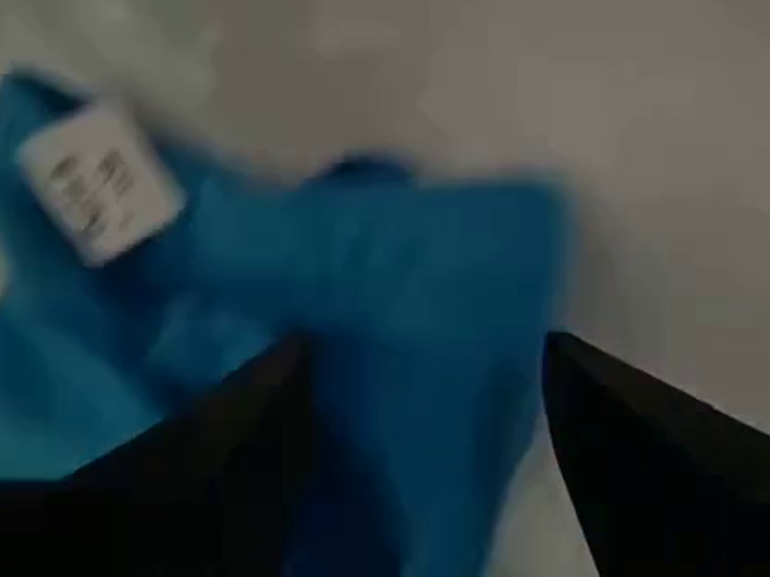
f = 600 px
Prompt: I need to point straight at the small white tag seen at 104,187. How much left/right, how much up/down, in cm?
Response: 10.4 centimetres left, 0.2 centimetres up

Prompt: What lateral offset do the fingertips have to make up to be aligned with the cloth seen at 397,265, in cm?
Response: 0.3 centimetres left

